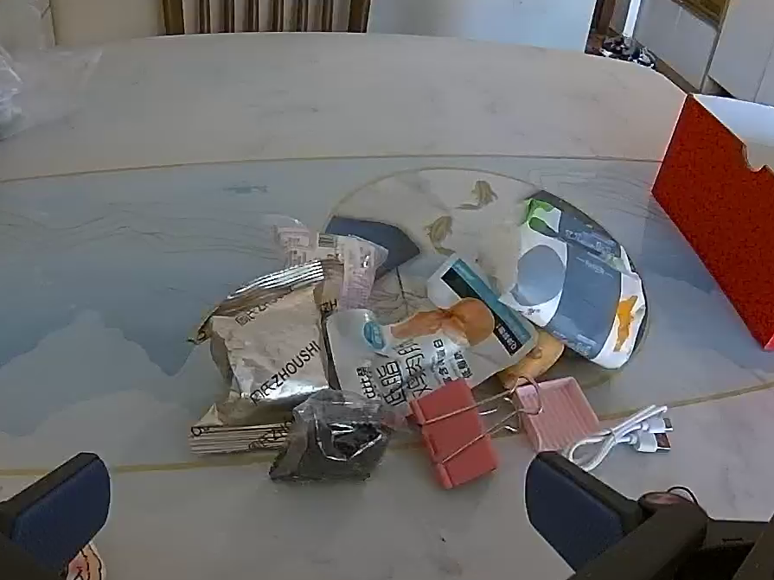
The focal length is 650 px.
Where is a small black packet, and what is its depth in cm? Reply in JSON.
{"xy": [335, 438], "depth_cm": 29.9}
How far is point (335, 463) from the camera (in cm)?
30.1
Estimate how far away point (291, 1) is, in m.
1.317
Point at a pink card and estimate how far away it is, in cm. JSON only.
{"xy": [564, 417], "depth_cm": 35.7}
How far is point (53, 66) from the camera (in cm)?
63.7
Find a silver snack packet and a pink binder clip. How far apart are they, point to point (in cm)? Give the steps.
Silver snack packet: at (270, 347), depth ≈ 32.6 cm
Pink binder clip: at (451, 430), depth ≈ 32.5 cm
Gap across the image ≈ 10.2 cm
Depth gap = 32.6 - 32.5 = 0.1 cm
Total distance = sqrt(gap across the image^2 + depth gap^2) = sqrt(10.2^2 + 0.1^2) = 10.2 cm
